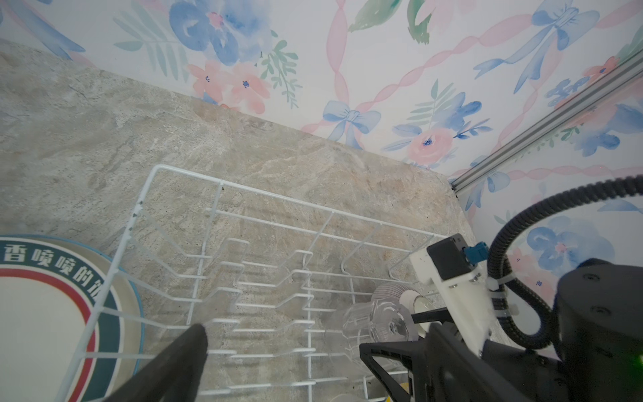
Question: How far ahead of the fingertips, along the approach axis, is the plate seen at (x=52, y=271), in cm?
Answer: Around 10.1cm to go.

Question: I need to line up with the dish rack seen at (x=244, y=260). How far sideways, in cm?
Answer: 10.2cm left or so.

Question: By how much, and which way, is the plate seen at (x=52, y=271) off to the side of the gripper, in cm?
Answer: My estimate is 24.1cm left.

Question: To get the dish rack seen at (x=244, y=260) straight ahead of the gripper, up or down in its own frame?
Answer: Go down.

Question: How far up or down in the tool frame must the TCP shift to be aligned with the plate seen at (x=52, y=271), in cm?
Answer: Go 5.4cm down.

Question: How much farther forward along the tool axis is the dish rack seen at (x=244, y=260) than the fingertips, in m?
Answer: 0.203m or so.

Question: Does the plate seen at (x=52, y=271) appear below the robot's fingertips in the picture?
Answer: No.

